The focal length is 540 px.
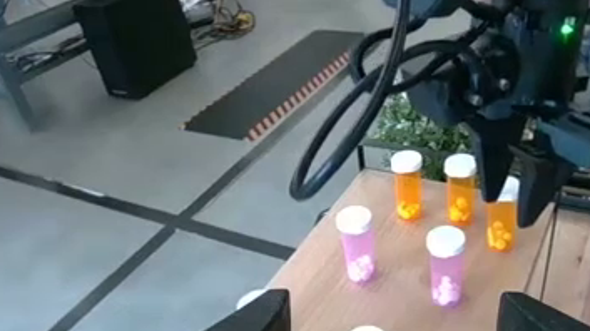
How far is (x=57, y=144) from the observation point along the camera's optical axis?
308.5 centimetres

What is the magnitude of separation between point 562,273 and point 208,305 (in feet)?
4.740

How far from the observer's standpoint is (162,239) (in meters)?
2.212

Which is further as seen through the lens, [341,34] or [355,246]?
[341,34]

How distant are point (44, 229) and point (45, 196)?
278 millimetres

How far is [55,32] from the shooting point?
351.3 centimetres

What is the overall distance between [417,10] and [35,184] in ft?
9.211

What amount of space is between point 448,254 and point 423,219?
0.115m

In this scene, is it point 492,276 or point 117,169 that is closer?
point 492,276

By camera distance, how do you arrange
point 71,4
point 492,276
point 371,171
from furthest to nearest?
point 71,4, point 371,171, point 492,276

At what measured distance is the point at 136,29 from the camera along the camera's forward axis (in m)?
3.384

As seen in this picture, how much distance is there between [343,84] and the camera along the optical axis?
3180mm

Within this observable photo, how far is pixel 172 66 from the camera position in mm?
3633

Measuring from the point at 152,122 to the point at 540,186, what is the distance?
2944 millimetres

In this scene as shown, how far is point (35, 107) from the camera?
11.636ft

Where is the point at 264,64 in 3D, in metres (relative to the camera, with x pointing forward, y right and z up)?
(3.597, -0.180, 0.638)

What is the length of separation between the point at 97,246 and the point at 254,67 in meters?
1.729

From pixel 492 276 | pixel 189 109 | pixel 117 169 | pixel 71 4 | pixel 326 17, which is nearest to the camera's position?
pixel 492 276

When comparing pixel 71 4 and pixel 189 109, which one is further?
pixel 71 4

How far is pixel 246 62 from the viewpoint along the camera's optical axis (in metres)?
3.667

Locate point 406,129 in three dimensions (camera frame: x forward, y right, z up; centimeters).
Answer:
(59.2, 12.4, 3.9)

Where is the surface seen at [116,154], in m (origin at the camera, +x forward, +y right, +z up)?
(2.892, -0.901, 0.047)

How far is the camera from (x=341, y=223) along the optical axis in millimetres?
407
